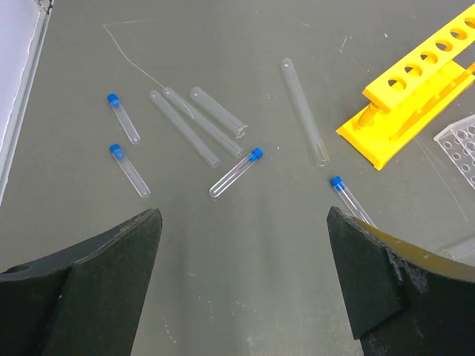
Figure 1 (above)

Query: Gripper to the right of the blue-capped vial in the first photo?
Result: yes
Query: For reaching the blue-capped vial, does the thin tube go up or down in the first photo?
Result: down
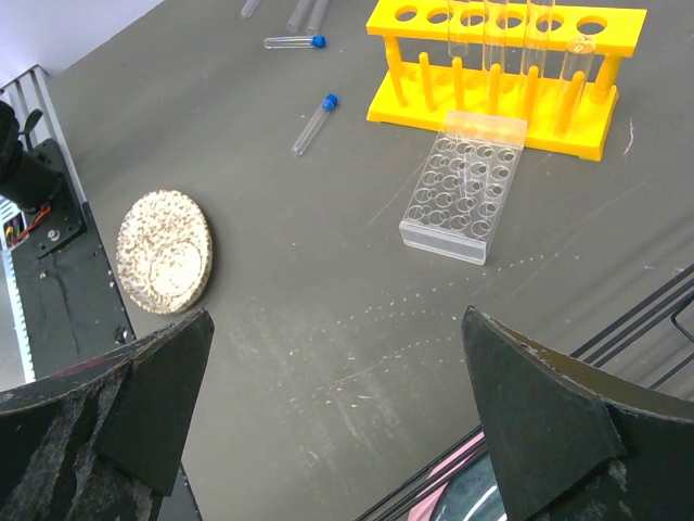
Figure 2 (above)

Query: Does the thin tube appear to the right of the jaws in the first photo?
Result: no
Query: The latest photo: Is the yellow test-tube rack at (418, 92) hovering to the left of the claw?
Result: no
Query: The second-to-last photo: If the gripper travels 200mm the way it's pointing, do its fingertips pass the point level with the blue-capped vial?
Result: yes
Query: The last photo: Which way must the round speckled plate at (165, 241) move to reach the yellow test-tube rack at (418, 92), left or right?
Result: right
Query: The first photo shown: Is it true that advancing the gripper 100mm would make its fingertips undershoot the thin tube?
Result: yes
